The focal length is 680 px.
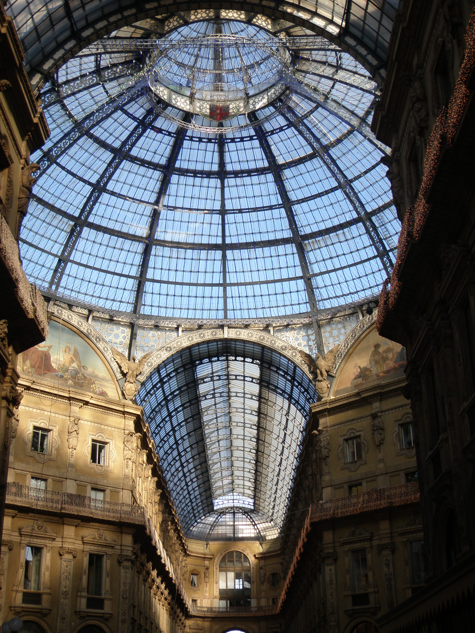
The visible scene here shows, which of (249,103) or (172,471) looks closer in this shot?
(249,103)

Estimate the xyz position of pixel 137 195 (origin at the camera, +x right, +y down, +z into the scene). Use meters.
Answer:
(-7.43, -9.05, 50.94)

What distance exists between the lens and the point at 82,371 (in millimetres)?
46406

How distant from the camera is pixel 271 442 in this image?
77.5m

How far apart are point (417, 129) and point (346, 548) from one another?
27972 mm

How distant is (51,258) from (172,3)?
22.8 m

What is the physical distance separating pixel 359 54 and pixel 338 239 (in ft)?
75.5

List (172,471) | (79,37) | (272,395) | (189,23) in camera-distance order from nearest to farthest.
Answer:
(79,37) → (189,23) → (272,395) → (172,471)

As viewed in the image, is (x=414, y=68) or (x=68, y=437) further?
(x=68, y=437)

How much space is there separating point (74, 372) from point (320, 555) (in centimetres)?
1996

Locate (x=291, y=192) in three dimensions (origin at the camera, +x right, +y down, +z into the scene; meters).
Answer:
(4.04, -9.35, 51.50)

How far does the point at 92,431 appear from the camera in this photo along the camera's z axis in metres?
44.6

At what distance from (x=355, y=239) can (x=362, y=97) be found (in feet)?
34.9

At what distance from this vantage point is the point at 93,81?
41.4m

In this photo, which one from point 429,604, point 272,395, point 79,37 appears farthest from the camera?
point 272,395

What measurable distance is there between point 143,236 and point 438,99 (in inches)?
1324

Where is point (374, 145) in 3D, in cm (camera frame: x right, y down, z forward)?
(915, -1148, 4581)

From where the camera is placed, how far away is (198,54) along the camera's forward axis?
147 feet

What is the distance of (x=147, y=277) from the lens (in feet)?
173

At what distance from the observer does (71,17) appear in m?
27.3

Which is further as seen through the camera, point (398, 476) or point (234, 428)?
point (234, 428)

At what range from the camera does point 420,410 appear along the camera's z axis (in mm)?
24797

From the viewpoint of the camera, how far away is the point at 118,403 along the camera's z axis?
46062mm
